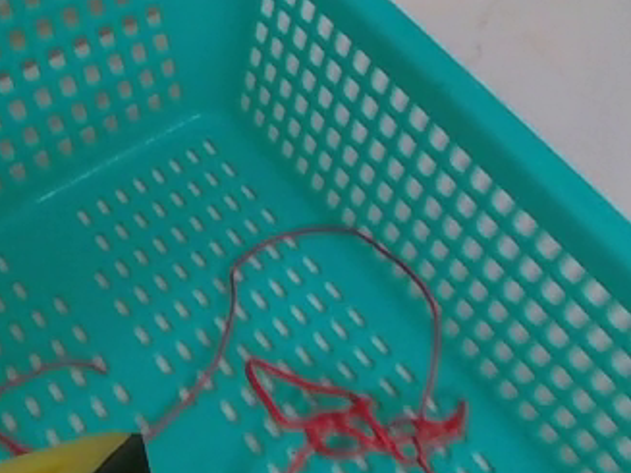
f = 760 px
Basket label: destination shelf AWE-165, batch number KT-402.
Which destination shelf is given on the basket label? Shelf AWE-165
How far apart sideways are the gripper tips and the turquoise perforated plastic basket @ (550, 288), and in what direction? Right 49 millimeters.
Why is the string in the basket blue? It isn't blue; it's red.
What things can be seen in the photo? A turquoise perforated basket, a tangled red string, a pale surface outside the basket, and a yellow and black object at the bottom left edge.
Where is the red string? The red string is lying inside the turquoise plastic basket.
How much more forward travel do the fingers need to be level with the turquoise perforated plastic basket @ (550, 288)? Around 147 millimeters.
